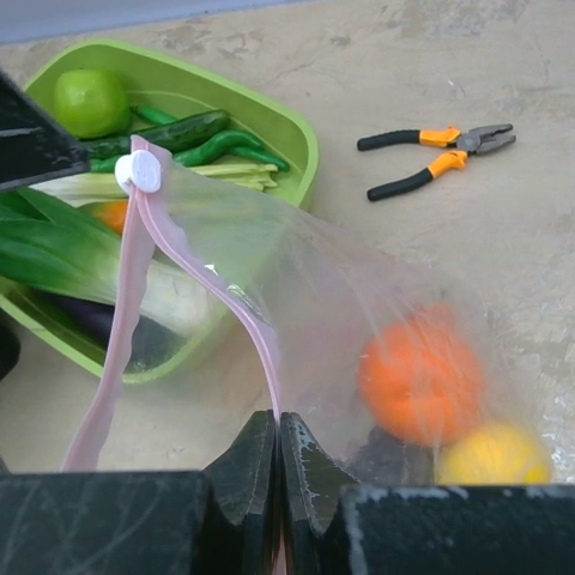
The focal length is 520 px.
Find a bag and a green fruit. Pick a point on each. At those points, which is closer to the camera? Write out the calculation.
Bag: at (380, 365), depth ≈ 31.4 cm
Green fruit: at (91, 98), depth ≈ 53.4 cm
Compare the depths: 31.4 < 53.4
Answer: bag
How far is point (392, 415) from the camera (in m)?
0.32
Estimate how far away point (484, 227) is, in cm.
45.4
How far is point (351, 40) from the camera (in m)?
0.57
